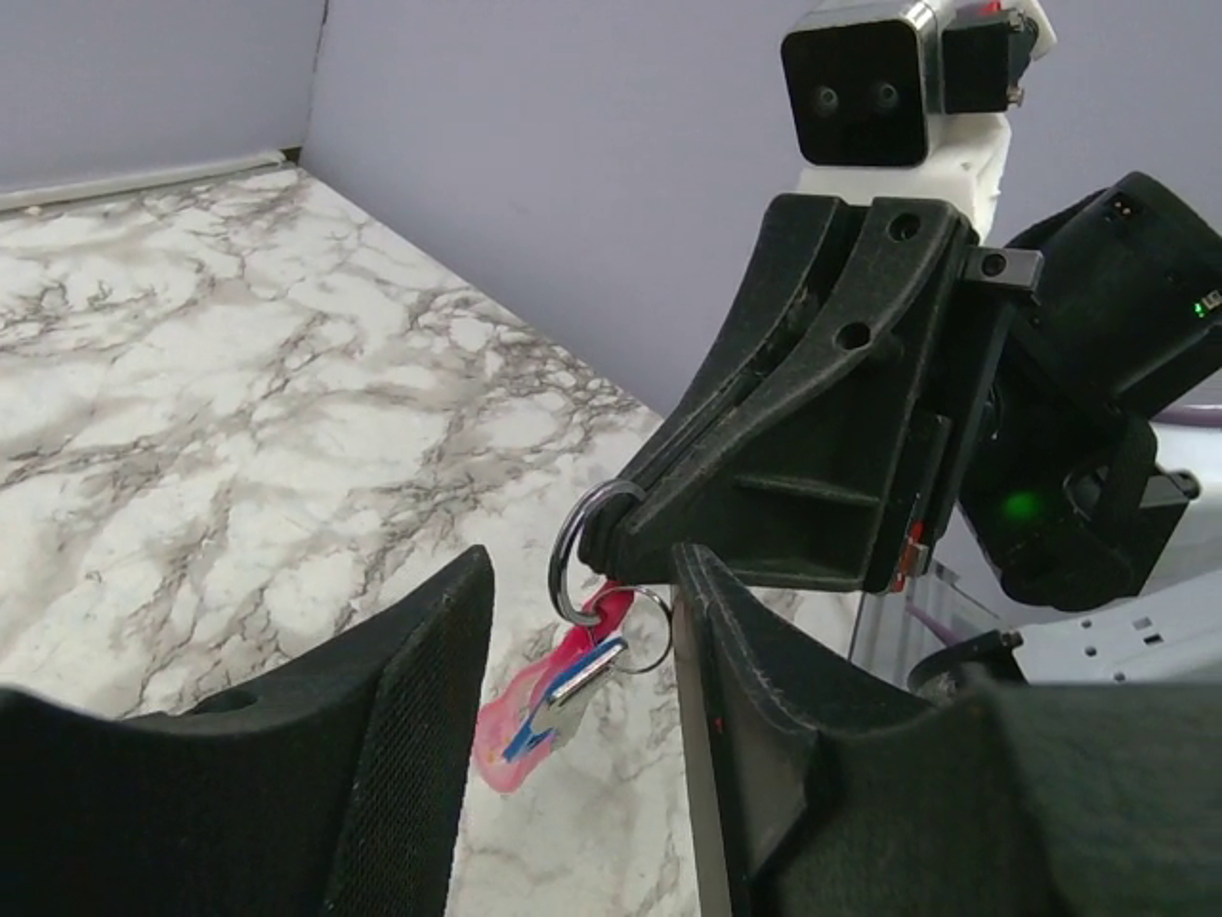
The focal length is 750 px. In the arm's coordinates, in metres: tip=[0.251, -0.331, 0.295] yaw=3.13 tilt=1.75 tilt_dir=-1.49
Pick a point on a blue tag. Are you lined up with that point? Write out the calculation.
Blue tag: pixel (569, 677)
Where the gripper would land if it went straight down: below the image
Error right in the image ≈ 0.007 m
Error up in the image ≈ -0.012 m, after correcting for the viewing angle (in raw pixels, the point is above the landing spot)
Image right, in the arm's axes = (cos(yaw), sin(yaw)) = (cos(3.13), sin(3.13)) = (-1.000, 0.012)
Image up, in the arm's axes = (-sin(yaw), cos(yaw)) = (-0.012, -1.000)
Move = error right × image right + error up × image up = 0.007 × (-1.000, 0.012) + (-0.012) × (-0.012, -1.000) = (-0.007, 0.012) m
Goal = tip + move = (0.251, -0.331) + (-0.007, 0.012) = (0.244, -0.319) m
Distance to move = √((-0.007)² + 0.012²) = 0.014 m
Lined up (within 0.02 m)? 0.014 < 0.02, so yes
